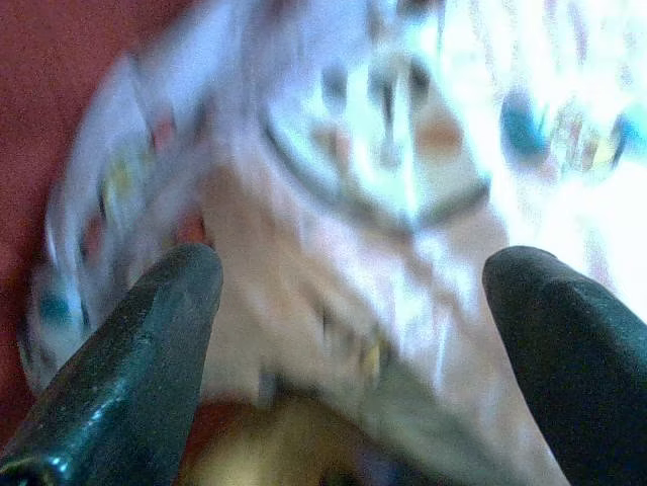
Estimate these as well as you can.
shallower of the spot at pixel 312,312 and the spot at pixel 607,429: the spot at pixel 607,429
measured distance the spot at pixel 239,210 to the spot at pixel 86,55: 144mm
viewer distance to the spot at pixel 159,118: 324mm
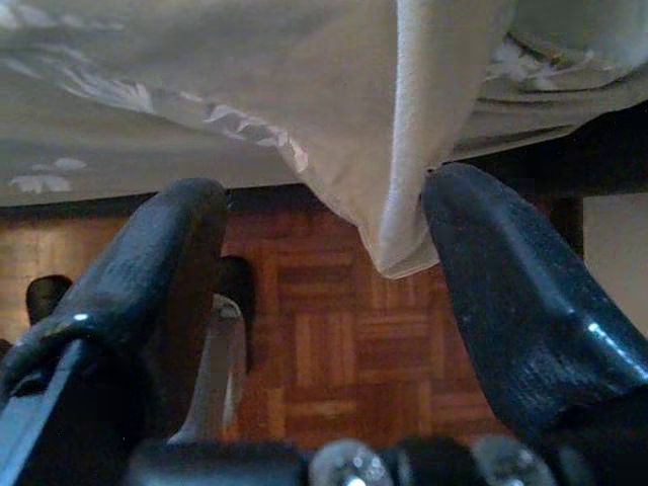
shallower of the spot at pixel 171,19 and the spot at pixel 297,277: the spot at pixel 171,19
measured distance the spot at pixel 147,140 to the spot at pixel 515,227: 261mm
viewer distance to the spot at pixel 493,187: 76mm
